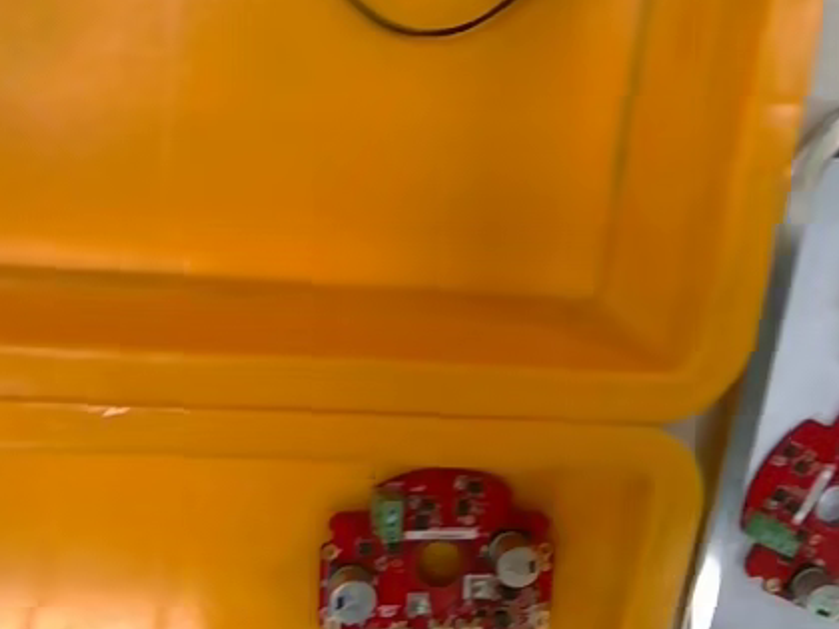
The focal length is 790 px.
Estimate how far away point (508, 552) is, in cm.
28.7
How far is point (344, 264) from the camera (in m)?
0.271
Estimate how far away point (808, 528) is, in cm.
32.1
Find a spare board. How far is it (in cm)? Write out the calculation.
Position in the image: (438, 608)
Endpoints: (320, 582), (550, 582)
Size in pixels = 550 − 320 = 230 px
Actual size ≈ 9.0 cm
Distance = focal length × actual size / size in pixels = 790 × 9.0 / 230 = 30.9 cm
